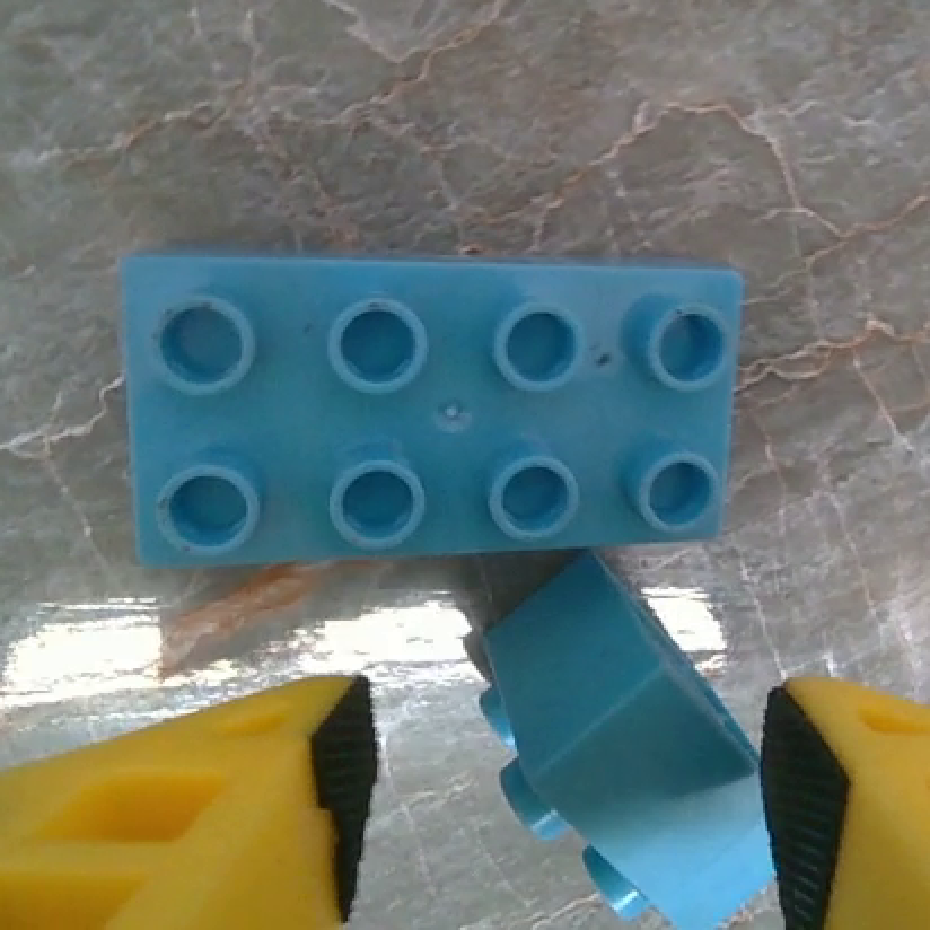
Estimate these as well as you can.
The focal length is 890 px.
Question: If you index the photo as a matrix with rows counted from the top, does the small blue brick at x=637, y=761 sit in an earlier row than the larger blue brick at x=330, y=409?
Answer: No.

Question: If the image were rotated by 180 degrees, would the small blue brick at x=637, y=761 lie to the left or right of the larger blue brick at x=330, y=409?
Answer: Left.

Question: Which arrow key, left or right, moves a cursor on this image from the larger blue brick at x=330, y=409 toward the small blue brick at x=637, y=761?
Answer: Right.

